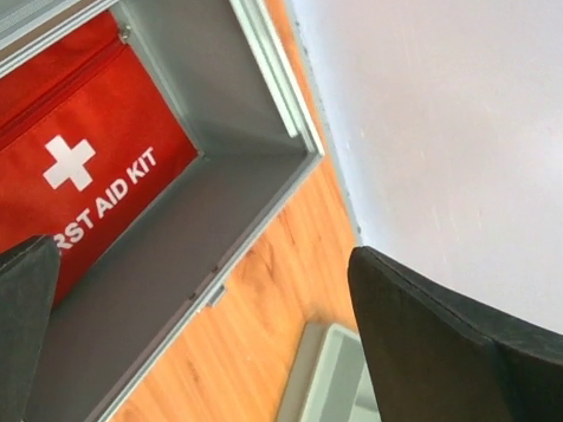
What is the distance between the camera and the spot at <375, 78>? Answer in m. The camera is 0.520m from the spot at <375, 78>.
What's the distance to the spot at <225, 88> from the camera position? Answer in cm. Somewhere near 35.0cm.
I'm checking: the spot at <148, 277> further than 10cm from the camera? yep
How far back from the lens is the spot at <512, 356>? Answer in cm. 7.9cm or so.
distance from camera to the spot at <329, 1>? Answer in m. Roughly 0.499m.
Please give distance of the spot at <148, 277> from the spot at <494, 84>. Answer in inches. 13.3in
